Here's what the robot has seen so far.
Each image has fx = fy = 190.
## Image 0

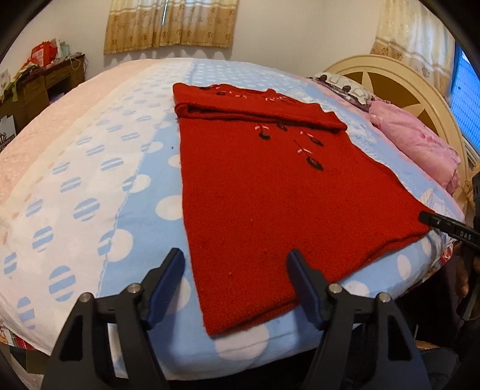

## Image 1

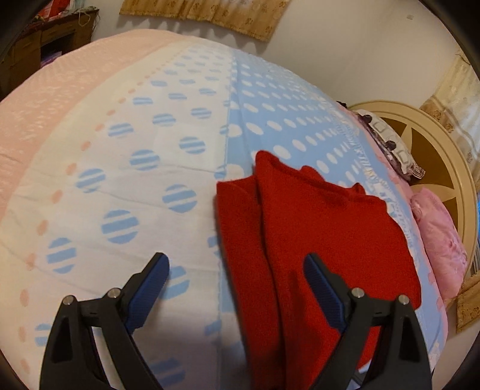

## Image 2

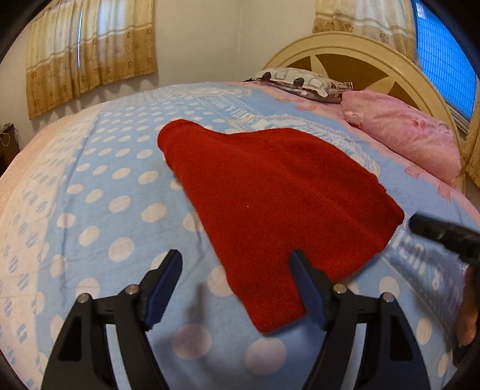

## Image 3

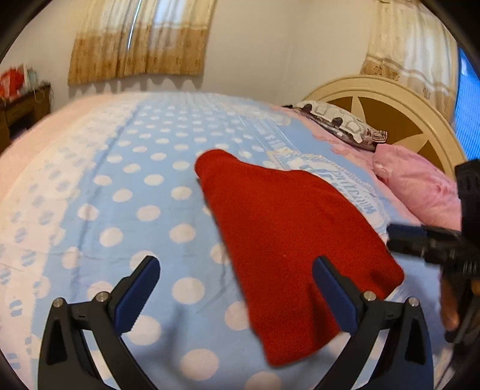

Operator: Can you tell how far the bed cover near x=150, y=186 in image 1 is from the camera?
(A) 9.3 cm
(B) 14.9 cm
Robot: B
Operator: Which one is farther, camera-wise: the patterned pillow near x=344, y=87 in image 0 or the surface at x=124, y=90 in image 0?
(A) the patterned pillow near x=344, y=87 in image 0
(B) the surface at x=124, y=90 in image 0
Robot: A
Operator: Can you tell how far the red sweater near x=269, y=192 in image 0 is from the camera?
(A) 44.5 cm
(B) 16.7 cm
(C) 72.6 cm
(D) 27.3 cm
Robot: B
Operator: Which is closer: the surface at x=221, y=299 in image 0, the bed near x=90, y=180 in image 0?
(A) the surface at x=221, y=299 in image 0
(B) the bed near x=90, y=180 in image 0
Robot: A
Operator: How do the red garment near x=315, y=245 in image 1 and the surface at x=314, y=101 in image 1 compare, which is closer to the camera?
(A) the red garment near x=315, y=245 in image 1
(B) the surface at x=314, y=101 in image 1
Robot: A
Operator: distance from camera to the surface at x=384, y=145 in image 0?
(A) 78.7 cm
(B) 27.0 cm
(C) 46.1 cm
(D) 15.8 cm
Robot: C
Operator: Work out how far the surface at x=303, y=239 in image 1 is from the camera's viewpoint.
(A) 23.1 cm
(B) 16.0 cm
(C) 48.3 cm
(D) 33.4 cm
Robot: B
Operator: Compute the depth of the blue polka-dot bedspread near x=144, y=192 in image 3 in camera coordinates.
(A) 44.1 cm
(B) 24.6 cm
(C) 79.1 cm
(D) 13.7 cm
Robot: B
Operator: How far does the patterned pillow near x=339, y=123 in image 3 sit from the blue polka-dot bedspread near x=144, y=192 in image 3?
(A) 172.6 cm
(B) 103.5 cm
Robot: B
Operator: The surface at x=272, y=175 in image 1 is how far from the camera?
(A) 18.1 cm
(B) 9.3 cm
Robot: A
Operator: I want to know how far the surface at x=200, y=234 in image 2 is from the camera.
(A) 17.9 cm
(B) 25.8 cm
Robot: A
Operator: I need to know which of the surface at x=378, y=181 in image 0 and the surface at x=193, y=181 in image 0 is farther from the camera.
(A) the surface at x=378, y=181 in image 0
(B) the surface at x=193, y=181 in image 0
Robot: A
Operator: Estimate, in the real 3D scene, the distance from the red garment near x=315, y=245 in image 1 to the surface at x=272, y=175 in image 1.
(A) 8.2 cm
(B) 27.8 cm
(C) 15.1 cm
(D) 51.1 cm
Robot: A
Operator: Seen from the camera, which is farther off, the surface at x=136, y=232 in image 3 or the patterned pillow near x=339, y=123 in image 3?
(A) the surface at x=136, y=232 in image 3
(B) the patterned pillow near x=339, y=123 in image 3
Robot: B
